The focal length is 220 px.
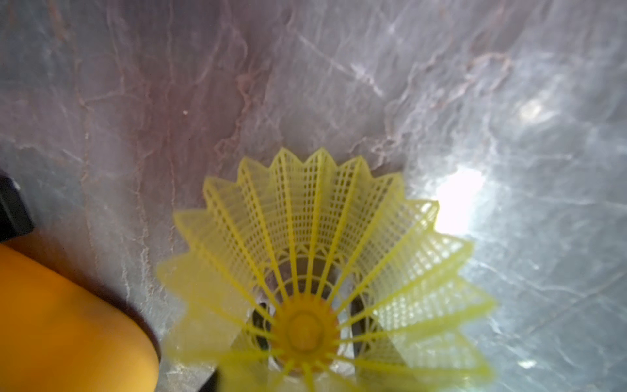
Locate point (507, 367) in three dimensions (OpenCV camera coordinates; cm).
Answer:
(8.2, 6.7, 9.0)

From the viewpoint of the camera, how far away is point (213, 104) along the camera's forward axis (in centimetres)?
7.6

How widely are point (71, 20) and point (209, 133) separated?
0.189ft

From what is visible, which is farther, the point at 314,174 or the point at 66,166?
the point at 66,166

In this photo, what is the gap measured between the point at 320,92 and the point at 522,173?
6.4 cm

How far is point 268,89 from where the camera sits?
71 mm

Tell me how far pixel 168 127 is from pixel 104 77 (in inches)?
1.09

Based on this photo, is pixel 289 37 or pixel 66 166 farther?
pixel 66 166

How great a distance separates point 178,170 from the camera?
0.289 ft

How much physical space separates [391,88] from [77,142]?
126 millimetres

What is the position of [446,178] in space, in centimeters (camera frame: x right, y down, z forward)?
(4.3, -0.4, 6.9)

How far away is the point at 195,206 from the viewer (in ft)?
0.30

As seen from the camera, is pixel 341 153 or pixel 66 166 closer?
pixel 341 153

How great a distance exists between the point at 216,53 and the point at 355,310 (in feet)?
0.32

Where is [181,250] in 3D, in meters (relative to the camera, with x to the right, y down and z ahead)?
(-0.060, 0.026, 0.103)

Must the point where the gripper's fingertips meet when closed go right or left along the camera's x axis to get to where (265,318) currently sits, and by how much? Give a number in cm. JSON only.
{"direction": "left", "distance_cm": 1.8}

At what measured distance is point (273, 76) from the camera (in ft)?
0.23

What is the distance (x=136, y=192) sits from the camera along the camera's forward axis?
96 millimetres

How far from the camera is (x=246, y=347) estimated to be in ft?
0.25

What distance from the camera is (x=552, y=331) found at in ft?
0.27

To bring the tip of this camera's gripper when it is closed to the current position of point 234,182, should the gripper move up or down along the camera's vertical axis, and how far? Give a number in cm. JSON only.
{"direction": "up", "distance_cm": 5.4}

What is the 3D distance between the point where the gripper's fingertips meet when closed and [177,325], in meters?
0.08

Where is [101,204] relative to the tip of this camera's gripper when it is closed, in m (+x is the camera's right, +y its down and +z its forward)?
(-0.098, -0.045, 0.008)

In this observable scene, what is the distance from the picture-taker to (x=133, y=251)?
0.11m
